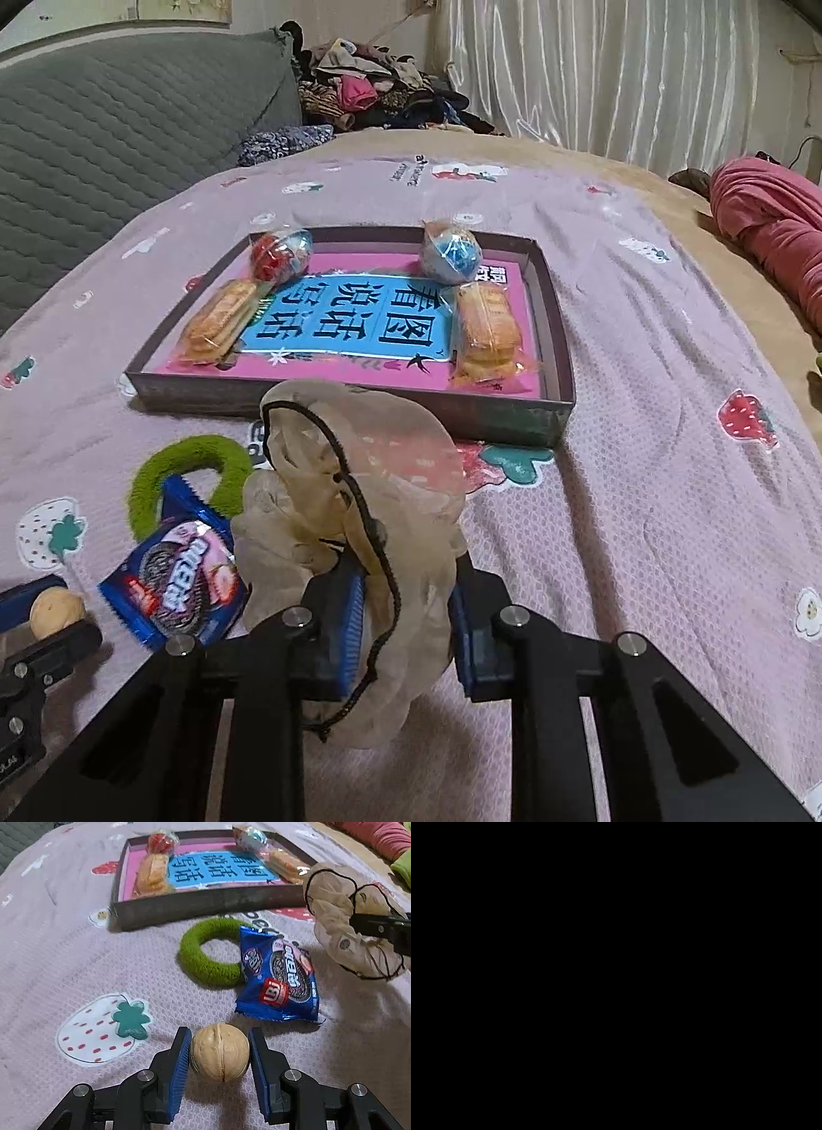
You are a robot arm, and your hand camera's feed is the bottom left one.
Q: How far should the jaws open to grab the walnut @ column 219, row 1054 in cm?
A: 3.0
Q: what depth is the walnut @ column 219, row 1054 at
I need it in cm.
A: 9.9
